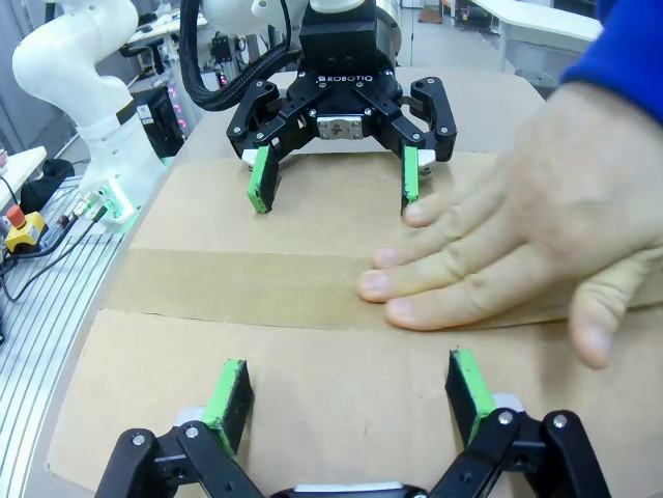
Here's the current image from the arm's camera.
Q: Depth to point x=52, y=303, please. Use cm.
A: ~51.1 cm
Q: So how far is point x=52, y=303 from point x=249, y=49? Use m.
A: ~2.061 m
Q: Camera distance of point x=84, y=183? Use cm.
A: ~57.8 cm
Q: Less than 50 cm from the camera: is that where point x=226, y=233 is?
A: yes
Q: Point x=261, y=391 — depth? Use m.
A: ~0.146 m
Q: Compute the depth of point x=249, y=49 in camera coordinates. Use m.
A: ~2.046 m
